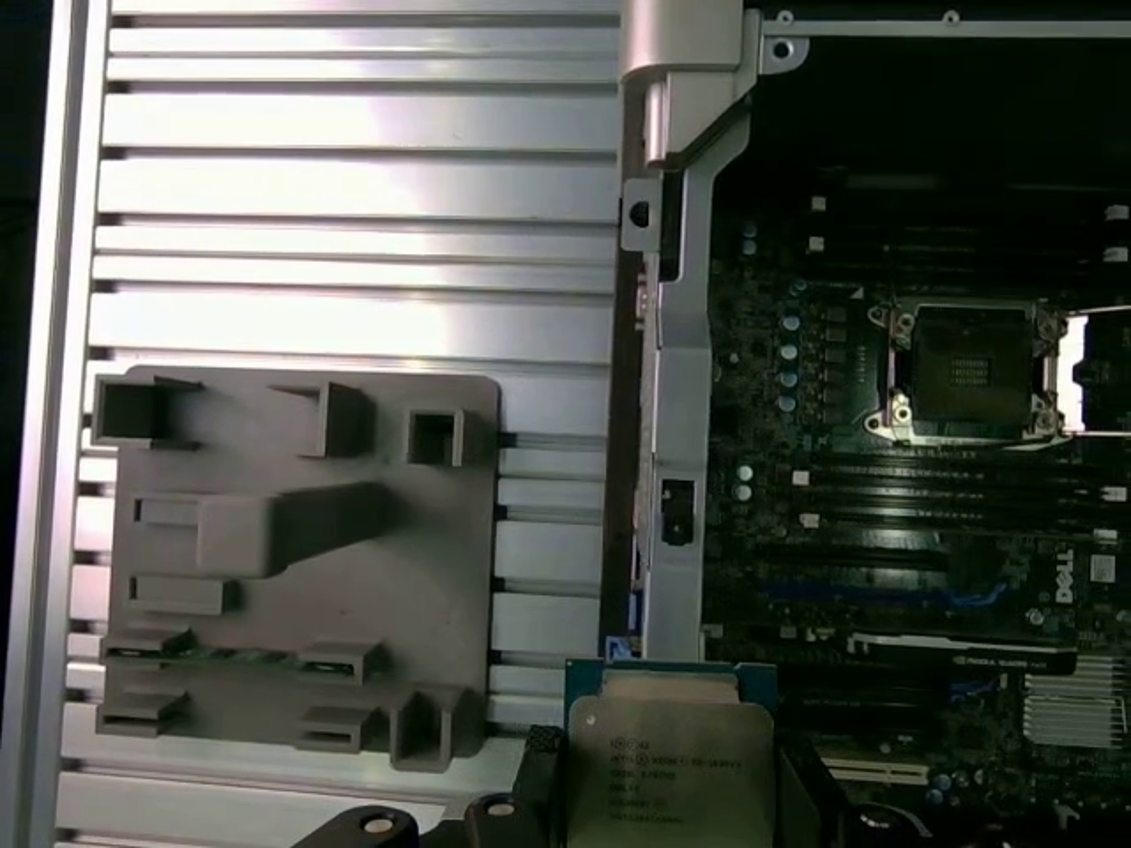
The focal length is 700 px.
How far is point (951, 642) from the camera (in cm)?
27.6
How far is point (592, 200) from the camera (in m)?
0.384
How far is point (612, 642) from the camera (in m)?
0.254
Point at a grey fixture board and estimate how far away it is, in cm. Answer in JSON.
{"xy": [304, 513], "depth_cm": 27.8}
